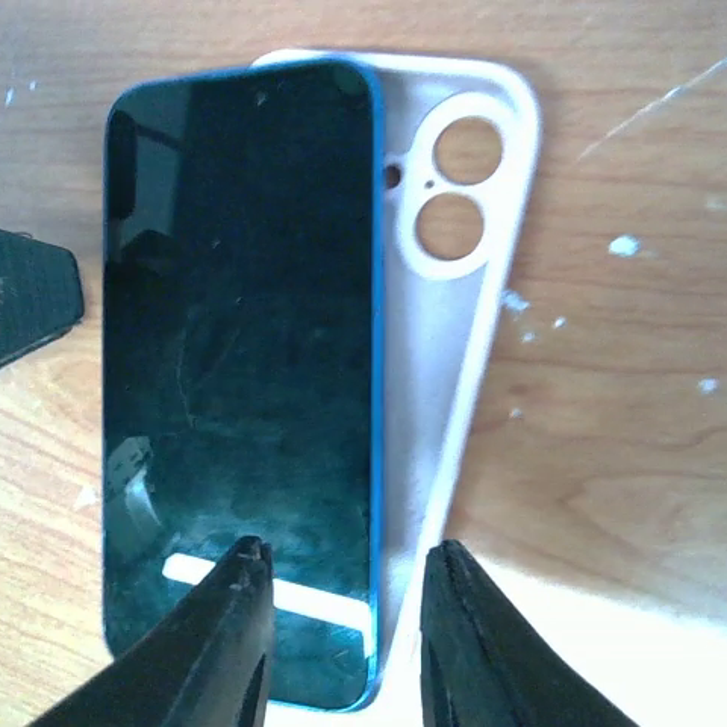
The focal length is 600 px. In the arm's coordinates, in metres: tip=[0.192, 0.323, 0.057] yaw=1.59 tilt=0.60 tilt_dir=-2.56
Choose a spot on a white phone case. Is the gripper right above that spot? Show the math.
White phone case: at (443, 303)
Going straight down, the gripper lands at: (423, 499)
Offset right in the image: about 0.005 m
Offset up in the image: about 0.046 m
Image right, in the arm's axes = (cos(yaw), sin(yaw)) = (cos(1.59), sin(1.59)) = (-0.019, 1.000)
Image up, in the arm's axes = (-sin(yaw), cos(yaw)) = (-1.000, -0.019)
Move = offset right * image right + offset up * image up = 0.005 * (-0.019, 1.000) + 0.046 * (-1.000, -0.019) = (-0.046, 0.004) m
New position = tip + move = (0.192, 0.323) + (-0.046, 0.004) = (0.146, 0.327) m
Length of the move = sqrt((-0.046)^2 + 0.004^2) = 0.046 m
Lined up (within 0.02 m)? 0.046 >= 0.02, so no
